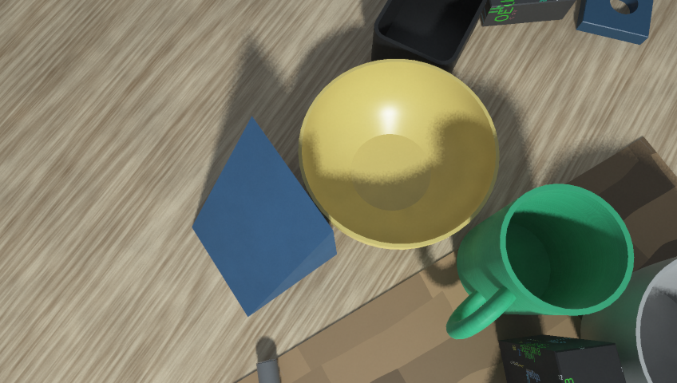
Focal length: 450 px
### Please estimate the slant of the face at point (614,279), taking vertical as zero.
~0 degrees

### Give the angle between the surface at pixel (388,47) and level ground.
~90 degrees

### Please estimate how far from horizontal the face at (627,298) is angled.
~86 degrees

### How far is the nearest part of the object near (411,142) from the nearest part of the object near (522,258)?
~0.7 cm

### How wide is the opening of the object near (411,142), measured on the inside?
~12.8 cm

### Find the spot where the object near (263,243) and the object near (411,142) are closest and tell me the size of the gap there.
~0.4 cm

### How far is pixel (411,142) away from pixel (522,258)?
~11.9 cm

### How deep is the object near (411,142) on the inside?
~5.2 cm

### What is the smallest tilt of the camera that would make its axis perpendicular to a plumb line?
~75 degrees

